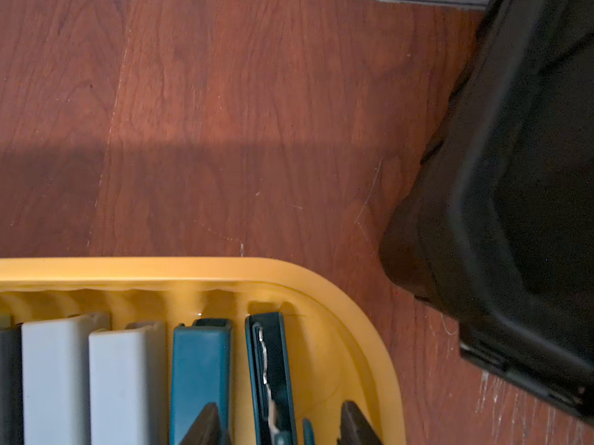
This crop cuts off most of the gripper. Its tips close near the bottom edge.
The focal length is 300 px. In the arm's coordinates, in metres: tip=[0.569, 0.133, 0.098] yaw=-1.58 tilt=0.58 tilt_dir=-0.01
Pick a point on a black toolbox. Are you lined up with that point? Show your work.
Black toolbox: pixel (590, 171)
Where the gripper would land: (287, 377)
Error right in the image ≈ 0.048 m
Error up in the image ≈ 0.056 m
Image right, in the arm's axes = (cos(yaw), sin(yaw)) = (cos(-1.58), sin(-1.58)) = (-0.009, -1.000)
Image up, in the arm's axes = (-sin(yaw), cos(yaw)) = (1.000, -0.009)
Move = error right × image right + error up × image up = 0.048 × (-0.009, -1.000) + 0.056 × (1.000, -0.009) = (0.056, -0.049) m
Target = tip + move = (0.569, 0.133) + (0.056, -0.049) = (0.625, 0.084) m
Distance to move = √(0.056² + (-0.049)²) = 0.074 m
Lined up (within 0.02 m)? 0.074 ≥ 0.02, so no
